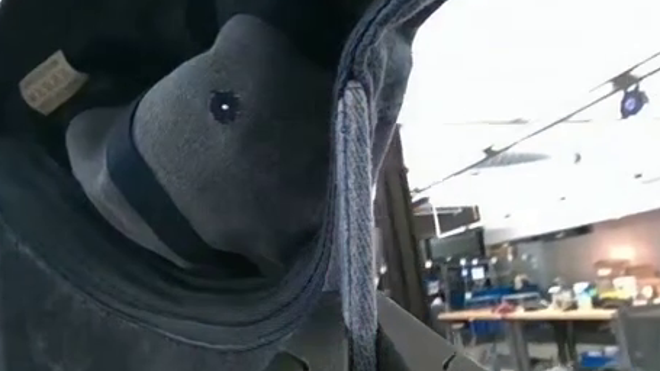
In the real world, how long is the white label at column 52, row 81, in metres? close to 0.022 metres
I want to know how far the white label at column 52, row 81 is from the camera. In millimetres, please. Somewhere near 179 millimetres.
